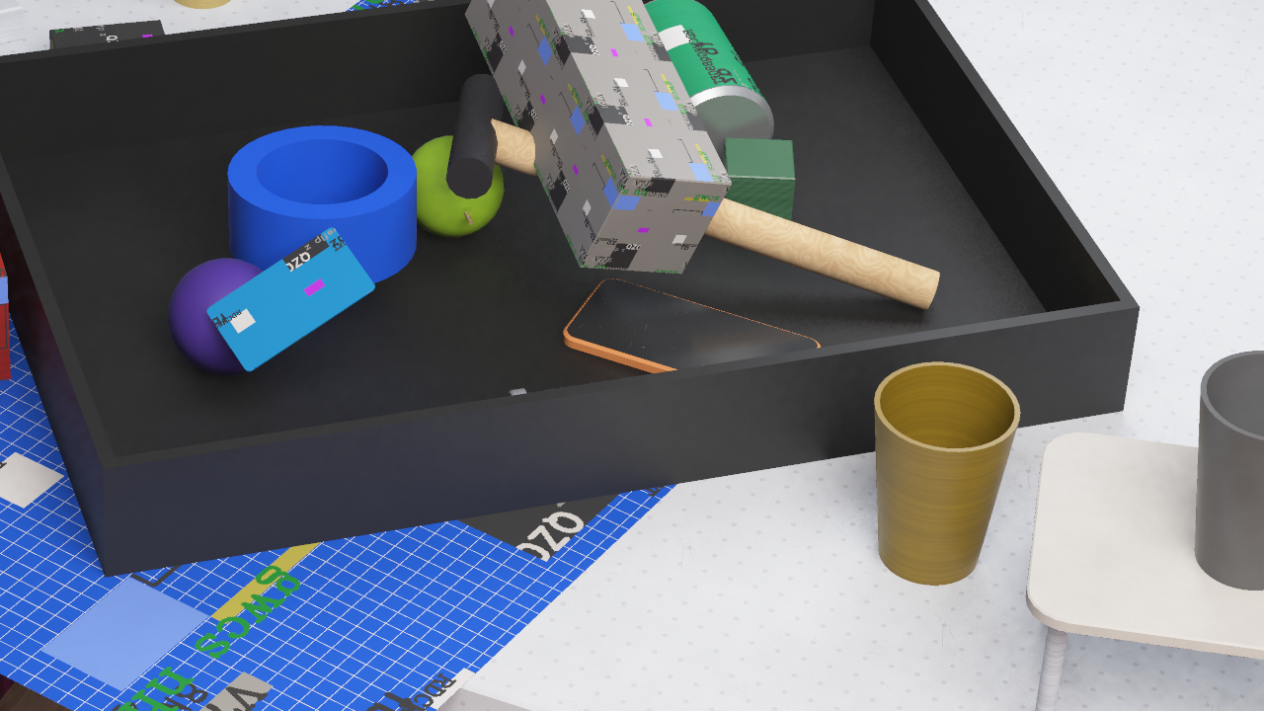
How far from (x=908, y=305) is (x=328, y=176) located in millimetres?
351

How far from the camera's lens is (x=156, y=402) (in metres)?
2.495

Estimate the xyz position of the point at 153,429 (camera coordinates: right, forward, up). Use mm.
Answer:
(-269, 2476, -41)

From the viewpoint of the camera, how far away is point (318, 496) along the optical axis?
7.840 ft

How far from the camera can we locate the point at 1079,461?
2.316 metres

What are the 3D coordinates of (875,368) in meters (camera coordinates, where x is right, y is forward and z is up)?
(0.136, 2.465, -0.007)

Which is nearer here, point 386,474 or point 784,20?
point 386,474

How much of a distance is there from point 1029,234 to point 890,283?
9.6 centimetres

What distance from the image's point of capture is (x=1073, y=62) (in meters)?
2.839

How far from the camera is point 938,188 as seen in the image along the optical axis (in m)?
2.711

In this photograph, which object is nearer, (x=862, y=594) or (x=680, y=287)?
(x=862, y=594)

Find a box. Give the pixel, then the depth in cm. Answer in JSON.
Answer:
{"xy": [605, 127], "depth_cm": 248.9}

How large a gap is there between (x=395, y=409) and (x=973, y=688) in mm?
382

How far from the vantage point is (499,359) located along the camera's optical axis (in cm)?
254.5

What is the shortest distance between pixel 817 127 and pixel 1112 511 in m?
0.538

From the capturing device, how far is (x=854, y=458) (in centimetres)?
249.7

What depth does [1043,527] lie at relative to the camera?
2.271 meters

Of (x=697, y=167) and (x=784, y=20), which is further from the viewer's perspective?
(x=784, y=20)
